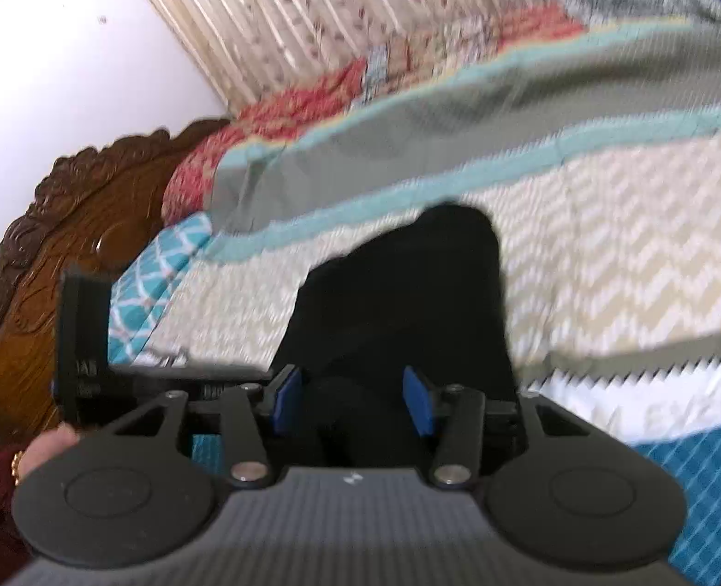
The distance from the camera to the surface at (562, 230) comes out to 292mm.
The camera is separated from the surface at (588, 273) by 238mm.
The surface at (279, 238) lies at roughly 714mm from the camera.
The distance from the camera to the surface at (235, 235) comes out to 870mm.
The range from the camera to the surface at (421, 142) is 636mm.
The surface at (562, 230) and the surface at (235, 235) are 788mm apart.
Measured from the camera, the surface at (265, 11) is 1081mm away.
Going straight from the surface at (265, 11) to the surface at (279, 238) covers 1176mm.
